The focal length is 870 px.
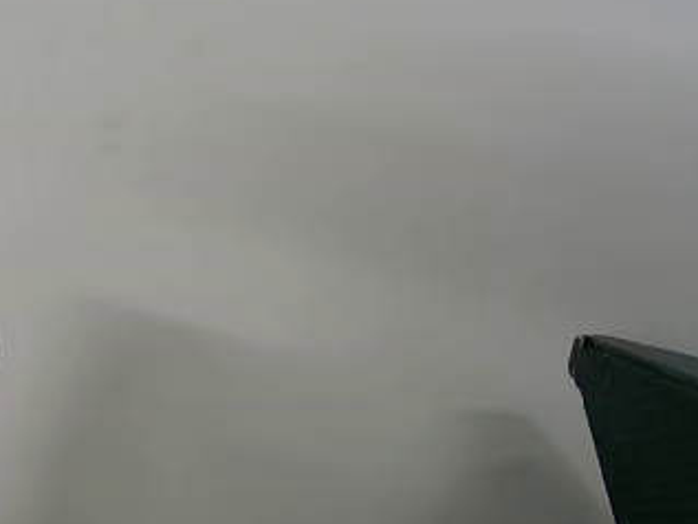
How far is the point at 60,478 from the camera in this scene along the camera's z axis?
0.325 feet

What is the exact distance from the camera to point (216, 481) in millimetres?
101

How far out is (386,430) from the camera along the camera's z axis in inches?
4.23

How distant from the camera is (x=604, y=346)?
100 mm

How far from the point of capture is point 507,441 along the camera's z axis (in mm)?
106

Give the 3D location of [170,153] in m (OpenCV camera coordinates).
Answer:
(-0.031, -0.019, 0.149)

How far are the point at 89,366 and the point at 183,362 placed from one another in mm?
13

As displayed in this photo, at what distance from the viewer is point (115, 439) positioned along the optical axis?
0.104 meters

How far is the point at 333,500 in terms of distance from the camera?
0.328 ft

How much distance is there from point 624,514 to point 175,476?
50mm

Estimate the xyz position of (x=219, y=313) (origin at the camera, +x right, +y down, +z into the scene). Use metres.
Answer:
(-0.018, 0.007, 0.120)

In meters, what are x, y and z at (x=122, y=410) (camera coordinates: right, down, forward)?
(-0.029, 0.019, 0.107)

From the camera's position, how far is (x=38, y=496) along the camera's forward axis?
0.318 ft

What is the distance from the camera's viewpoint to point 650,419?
0.288 feet
